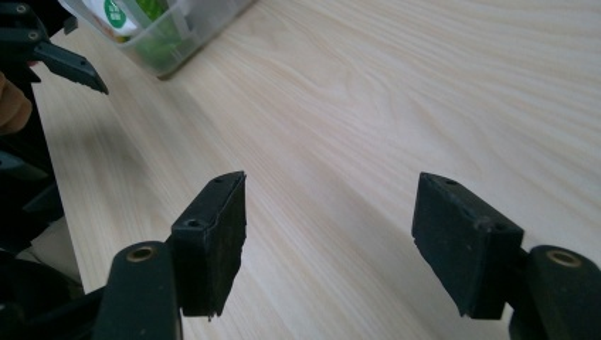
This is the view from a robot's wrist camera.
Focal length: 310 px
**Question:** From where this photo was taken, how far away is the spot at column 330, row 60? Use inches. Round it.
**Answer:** The spot at column 330, row 60 sits about 10 inches away.

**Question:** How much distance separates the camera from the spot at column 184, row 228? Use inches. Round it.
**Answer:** About 3 inches from the camera.

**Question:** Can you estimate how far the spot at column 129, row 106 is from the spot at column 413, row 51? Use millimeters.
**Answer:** Roughly 274 millimeters.

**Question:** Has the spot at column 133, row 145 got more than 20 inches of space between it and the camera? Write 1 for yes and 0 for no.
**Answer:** 0

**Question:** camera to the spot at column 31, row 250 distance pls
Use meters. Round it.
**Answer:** Its depth is about 0.38 meters.

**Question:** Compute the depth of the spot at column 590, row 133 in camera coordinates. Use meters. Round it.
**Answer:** 0.16 meters or so.

